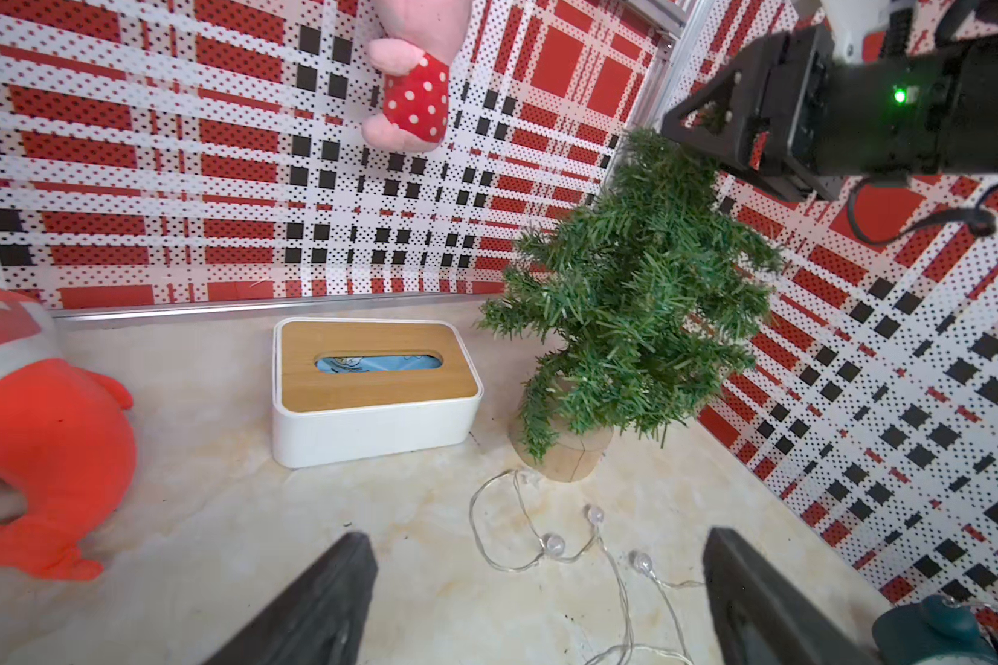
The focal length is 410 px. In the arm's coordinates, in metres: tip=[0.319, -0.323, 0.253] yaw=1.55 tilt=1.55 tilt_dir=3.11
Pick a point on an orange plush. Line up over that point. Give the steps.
Orange plush: pixel (69, 467)
Spot straight below the gripper: below the image
Error right in the image ≈ -0.236 m
Error up in the image ≈ 0.119 m
Image right, in the arm's axes = (cos(yaw), sin(yaw)) = (cos(1.55), sin(1.55)) = (0.021, 1.000)
Image up, in the arm's axes = (-sin(yaw), cos(yaw)) = (-1.000, 0.021)
Move = error right × image right + error up × image up = -0.236 × (0.021, 1.000) + 0.119 × (-1.000, 0.021) = (-0.124, -0.234) m
Target = tip + move = (0.319, -0.323) + (-0.124, -0.234) = (0.195, -0.557) m
Distance to move = √((-0.124)² + (-0.234)²) = 0.265 m
Lined up before the move (within 0.02 m)? 0.265 ≥ 0.02, so no
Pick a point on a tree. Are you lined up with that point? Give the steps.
Tree: pixel (649, 293)
Spot straight below the gripper: below the image
Error right in the image ≈ 0.083 m
Error up in the image ≈ 0.197 m
Image right, in the arm's axes = (cos(yaw), sin(yaw)) = (cos(1.55), sin(1.55)) = (0.021, 1.000)
Image up, in the arm's axes = (-sin(yaw), cos(yaw)) = (-1.000, 0.021)
Move = error right × image right + error up × image up = 0.083 × (0.021, 1.000) + 0.197 × (-1.000, 0.021) = (-0.195, 0.087) m
Target = tip + move = (0.319, -0.323) + (-0.195, 0.087) = (0.124, -0.236) m
Distance to move = √((-0.195)² + 0.087²) = 0.214 m
Lined up (within 0.02 m)? 0.214 ≥ 0.02, so no
